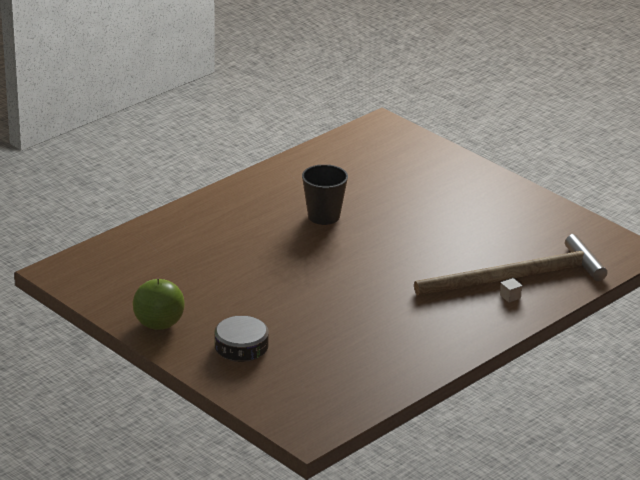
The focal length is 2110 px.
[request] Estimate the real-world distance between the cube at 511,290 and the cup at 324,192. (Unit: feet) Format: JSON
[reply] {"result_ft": 1.2}
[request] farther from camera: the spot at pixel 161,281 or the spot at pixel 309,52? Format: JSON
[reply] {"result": "spot at pixel 309,52"}
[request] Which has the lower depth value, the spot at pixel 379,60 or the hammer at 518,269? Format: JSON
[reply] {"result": "hammer at 518,269"}
